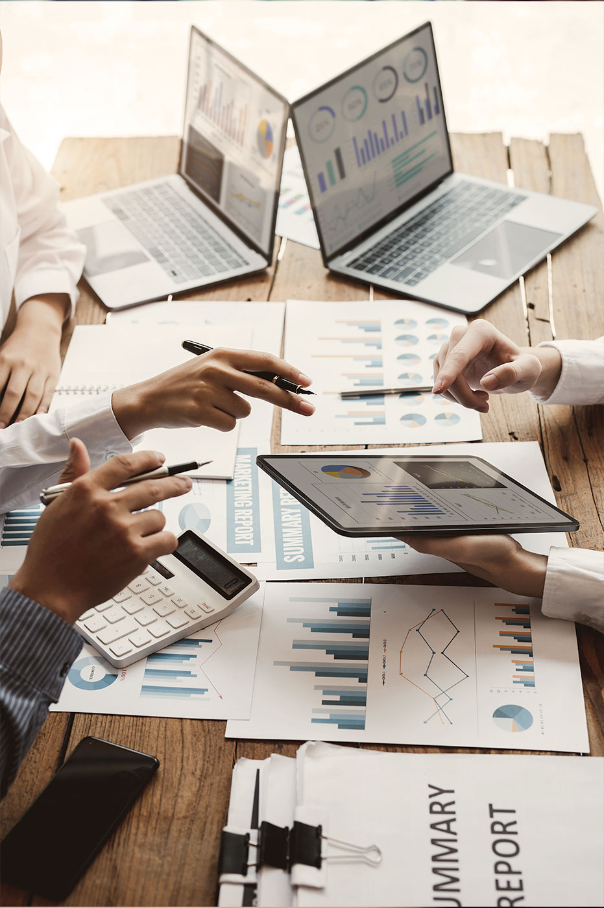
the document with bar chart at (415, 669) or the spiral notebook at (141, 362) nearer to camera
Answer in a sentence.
It's the document with bar chart.
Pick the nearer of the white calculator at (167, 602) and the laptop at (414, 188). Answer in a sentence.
The white calculator is nearer.
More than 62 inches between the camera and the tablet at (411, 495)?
No.
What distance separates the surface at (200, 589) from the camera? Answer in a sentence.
The depth is 36.7 inches.
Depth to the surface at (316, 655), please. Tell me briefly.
Somewhere near 35.4 inches.
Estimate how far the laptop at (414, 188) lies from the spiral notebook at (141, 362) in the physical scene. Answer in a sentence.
My estimate is 16.8 inches.
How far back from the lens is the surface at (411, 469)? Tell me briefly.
Somewhere near 38.3 inches.
